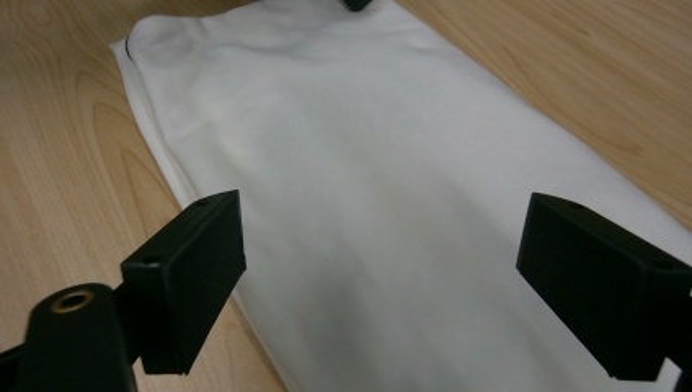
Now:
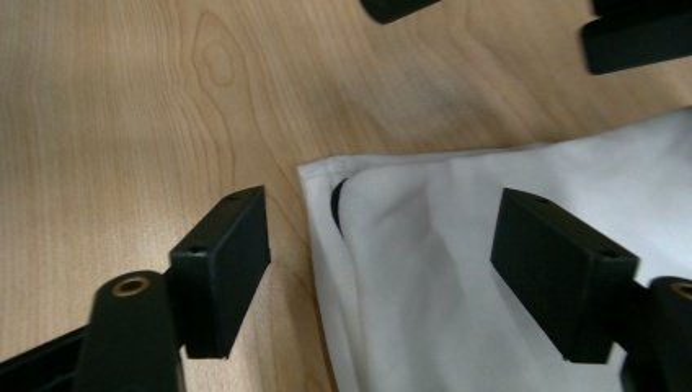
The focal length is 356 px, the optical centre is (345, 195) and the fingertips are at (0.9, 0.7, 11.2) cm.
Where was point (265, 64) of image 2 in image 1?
[74, 9]
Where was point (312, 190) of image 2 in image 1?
[118, 51]
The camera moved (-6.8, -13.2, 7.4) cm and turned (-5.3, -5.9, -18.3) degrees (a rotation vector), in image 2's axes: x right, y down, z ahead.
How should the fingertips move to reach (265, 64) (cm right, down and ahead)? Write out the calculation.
In image 1: (74, 9)
Lens distortion: small
Without the rotation = (74, 9) rotated by (5.3, 5.9, 18.3) degrees = (188, -93)
Parallax in y = -93 − 64 = -157 px
Pixels from centre = -93 − 195 = -288 px
Depth = (focal length × move down − pixels from centre × move ahead) ÷ parallax = (356 × (-13.2) − (-288) × 7.4) ÷ (-157) = (-4699.2 − (-2131.2)) ÷ (-157) = -2568 ÷ (-157) = 16.4 cm
Right of the camera = (x − centre x) × depth ÷ focal length = (265 − 345) × 16.4 ÷ 356 = -3.7 cm
Down from the camera = (y − centre y) × depth ÷ focal length = (64 − 195) × 16.4 ÷ 356 = -6.0 cm
From the fingertips = (right, down, depth) − fingertips = (-3.7, -6.0, 16.4) − (0.9, 0.7, 11.2) = (-4.6, -6.7, 5.2) cm
Between the fingers? no
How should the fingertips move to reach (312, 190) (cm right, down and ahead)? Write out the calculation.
In image 1: (118, 51)
Lens distortion: small
Without the rotation = (118, 51) rotated by (5.3, 5.9, 18.3) degrees = (216, -39)
Parallax in y = -39 − 190 = -229 px
Pixels from centre = -39 − 195 = -234 px
Depth = (focal length × move down − pixels from centre × move ahead) ÷ parallax = (356 × (-13.2) − (-234) × 7.4) ÷ (-229) = (-4699.2 − (-1731.6)) ÷ (-229) = -2967.6 ÷ (-229) = 13.0 cm
Right of the camera = (x − centre x) × depth ÷ focal length = (312 − 345) × 13.0 ÷ 356 = -1.2 cm
Down from the camera = (y − centre y) × depth ÷ focal length = (190 − 195) × 13.0 ÷ 356 = -0.2 cm
From the fingertips = (right, down, depth) − fingertips = (-1.2, -0.2, 13.0) − (0.9, 0.7, 11.2) = (-2.1, -0.9, 1.8) cm
Between the fingers? no
